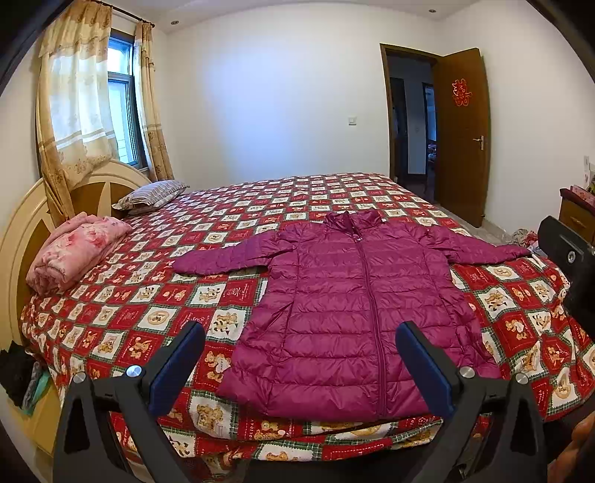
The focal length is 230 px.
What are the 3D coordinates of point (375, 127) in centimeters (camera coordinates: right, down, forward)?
(75.6, -133.1, 202.7)

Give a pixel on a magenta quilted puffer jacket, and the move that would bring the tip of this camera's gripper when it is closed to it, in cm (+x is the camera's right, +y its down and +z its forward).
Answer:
(357, 305), offset (10.2, 5.1, 27.8)

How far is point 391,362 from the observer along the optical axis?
29.5 cm

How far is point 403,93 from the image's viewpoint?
278.2 cm

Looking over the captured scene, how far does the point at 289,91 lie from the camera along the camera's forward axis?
179.6 cm

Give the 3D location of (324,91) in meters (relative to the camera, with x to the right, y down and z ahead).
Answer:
(0.223, -1.600, 1.817)

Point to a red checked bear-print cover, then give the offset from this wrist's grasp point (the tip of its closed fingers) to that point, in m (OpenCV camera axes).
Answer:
[149,294], offset (-0.387, 0.058, 0.368)

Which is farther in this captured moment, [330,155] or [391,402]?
[330,155]

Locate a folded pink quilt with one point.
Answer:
(74, 253)

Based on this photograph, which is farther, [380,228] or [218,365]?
[380,228]

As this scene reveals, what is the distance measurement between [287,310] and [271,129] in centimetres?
204.9

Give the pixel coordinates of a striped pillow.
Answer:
(153,193)

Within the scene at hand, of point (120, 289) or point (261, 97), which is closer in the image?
point (120, 289)

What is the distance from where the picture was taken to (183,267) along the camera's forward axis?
588mm

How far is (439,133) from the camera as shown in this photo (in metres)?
2.13

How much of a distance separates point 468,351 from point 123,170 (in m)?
2.03

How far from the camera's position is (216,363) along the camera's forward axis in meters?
0.33

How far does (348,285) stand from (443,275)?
0.22 m

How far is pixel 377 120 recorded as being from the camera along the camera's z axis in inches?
78.49

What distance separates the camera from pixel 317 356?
330 millimetres

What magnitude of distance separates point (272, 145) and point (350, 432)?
2261 millimetres
